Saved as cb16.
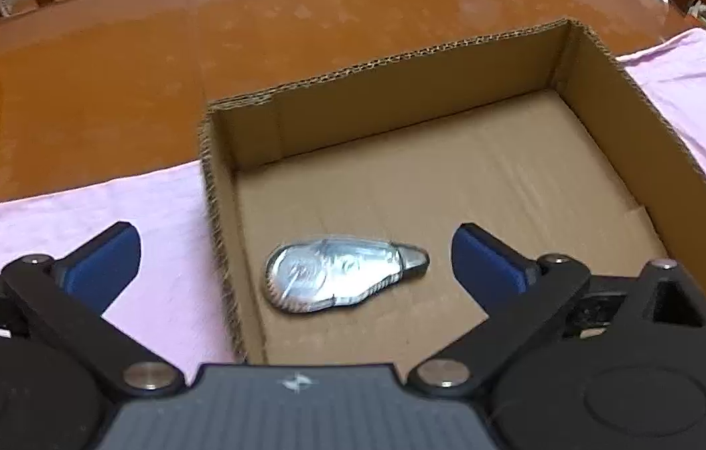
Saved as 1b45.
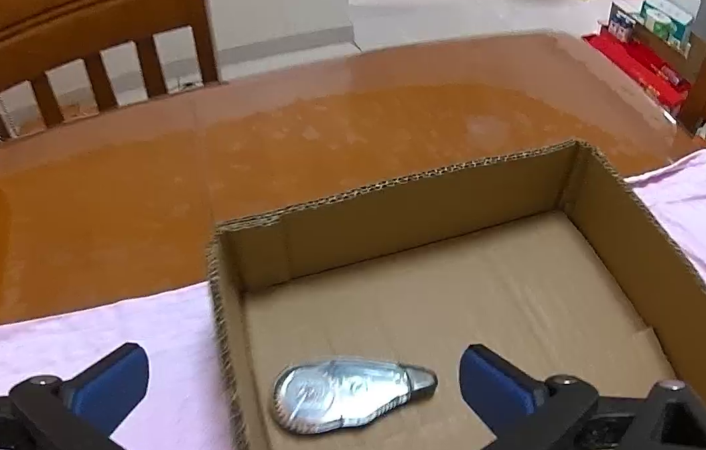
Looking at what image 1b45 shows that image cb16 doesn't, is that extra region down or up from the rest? up
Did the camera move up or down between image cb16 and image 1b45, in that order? up
